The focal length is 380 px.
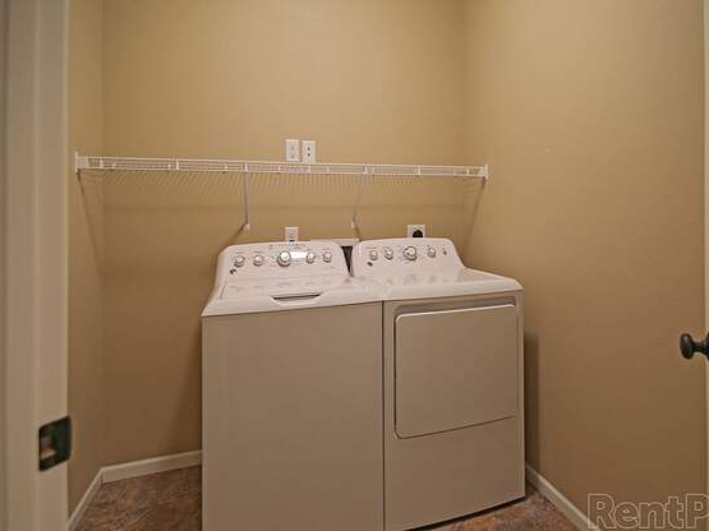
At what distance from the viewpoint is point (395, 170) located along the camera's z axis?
81.9 inches

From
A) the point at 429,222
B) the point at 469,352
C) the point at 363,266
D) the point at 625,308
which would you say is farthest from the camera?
the point at 429,222

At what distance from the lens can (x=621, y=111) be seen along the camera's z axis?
4.08 ft

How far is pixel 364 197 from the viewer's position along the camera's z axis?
2169mm

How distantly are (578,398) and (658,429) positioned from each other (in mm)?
338

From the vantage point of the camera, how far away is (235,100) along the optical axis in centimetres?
197

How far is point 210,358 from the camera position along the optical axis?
4.27 ft

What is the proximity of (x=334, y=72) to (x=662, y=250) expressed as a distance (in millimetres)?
1738

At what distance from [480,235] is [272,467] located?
1.53 meters

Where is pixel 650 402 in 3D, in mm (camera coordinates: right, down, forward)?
(953, 441, 1174)

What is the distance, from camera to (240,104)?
1.98 metres

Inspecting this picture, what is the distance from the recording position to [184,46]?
6.27 feet

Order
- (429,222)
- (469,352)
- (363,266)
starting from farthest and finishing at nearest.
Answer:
(429,222), (363,266), (469,352)

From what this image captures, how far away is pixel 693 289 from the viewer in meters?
1.04

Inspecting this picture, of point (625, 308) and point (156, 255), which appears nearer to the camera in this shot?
point (625, 308)

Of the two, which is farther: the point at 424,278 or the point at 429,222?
the point at 429,222

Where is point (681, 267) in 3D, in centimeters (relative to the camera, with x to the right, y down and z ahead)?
(96, 1, 107)

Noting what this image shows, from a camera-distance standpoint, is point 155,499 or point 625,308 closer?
point 625,308

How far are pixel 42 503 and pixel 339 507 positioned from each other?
1.18 meters

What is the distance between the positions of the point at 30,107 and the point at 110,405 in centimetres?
187

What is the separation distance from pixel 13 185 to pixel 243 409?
3.47ft

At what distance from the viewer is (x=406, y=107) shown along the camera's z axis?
220cm

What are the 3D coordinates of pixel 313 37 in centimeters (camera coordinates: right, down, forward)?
(-21, -120, 205)
